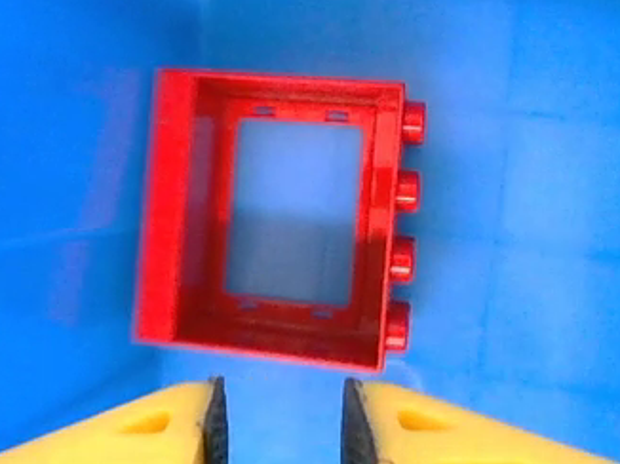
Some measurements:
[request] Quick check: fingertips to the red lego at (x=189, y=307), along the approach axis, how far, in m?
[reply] Looks like 0.077 m.
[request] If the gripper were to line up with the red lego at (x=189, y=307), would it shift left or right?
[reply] Confirmed: left.
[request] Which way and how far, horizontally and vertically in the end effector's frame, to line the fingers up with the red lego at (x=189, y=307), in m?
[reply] Move 0.022 m to the left and 0.044 m down.
